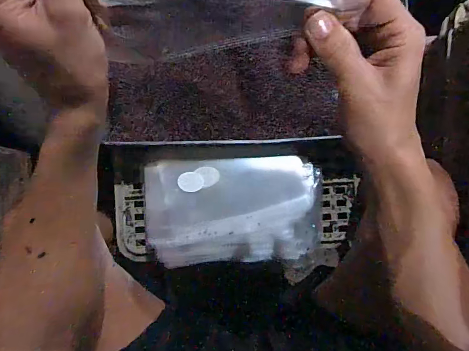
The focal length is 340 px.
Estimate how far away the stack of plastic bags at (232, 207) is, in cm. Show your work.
Edge pixels: (144, 215), (320, 208)
Real span ≈ 26.6 cm
Apparent span = √((320 − 144)² + (215 − 208)²) = 176 px
Depth = focal length × real span / apparent span = 340 × 26.6 / 176 = 51.4 cm
